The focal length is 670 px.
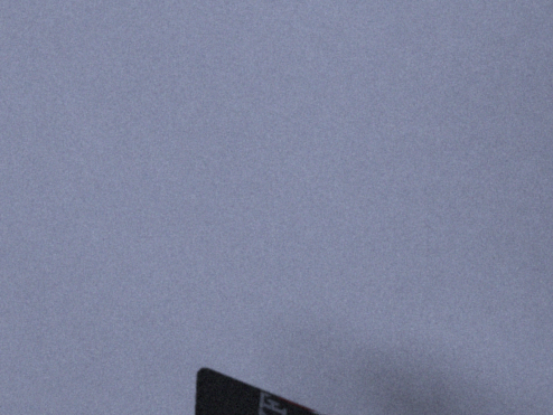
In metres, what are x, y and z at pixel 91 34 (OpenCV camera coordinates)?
(-0.041, -0.038, 0.150)

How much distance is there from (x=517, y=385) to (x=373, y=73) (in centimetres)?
7.3

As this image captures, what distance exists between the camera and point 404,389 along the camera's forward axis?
153mm

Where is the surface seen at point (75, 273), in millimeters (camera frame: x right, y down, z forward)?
(-54, 18, 186)

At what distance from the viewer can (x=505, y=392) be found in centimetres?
14.2

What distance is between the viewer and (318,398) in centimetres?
16.6

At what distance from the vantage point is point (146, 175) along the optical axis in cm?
16.0

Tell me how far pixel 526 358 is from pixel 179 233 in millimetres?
84

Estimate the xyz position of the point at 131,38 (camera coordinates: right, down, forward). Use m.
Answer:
(-0.031, -0.036, 0.146)

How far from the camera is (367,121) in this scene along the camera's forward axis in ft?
0.425

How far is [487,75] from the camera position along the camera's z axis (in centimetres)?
11.6

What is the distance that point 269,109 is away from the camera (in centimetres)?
13.8

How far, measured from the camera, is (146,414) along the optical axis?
0.199 m

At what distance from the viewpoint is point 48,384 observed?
0.699 ft
